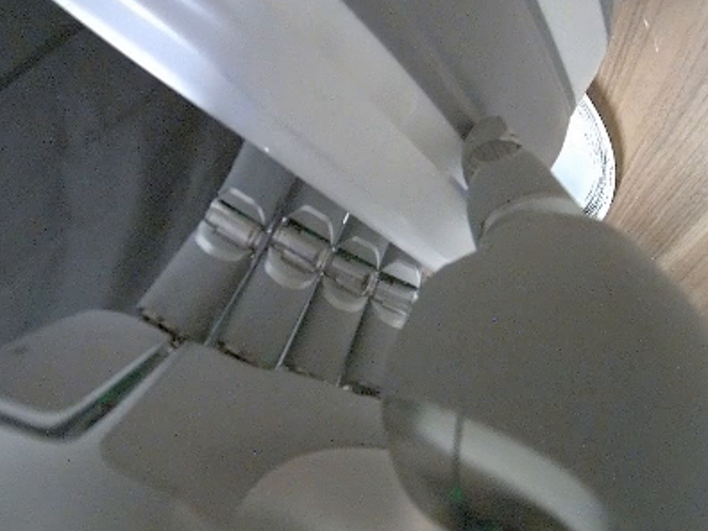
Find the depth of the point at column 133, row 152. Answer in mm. 599 millimetres
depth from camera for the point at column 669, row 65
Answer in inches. 11 inches
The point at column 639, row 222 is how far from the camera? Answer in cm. 40 centimetres
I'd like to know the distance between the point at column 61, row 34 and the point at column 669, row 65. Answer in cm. 61 centimetres
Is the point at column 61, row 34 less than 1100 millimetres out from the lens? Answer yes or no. yes
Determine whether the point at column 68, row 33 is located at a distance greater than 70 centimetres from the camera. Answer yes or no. no
